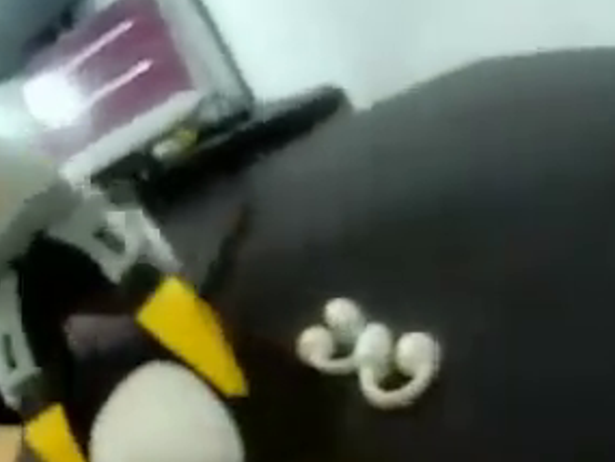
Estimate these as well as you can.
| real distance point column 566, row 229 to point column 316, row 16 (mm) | 1206 |
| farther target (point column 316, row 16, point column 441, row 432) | point column 316, row 16 |
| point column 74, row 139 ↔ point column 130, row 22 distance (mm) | 255 |
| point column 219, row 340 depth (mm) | 140 |
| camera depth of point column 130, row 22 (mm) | 680 |
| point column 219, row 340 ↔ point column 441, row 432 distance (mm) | 75 |
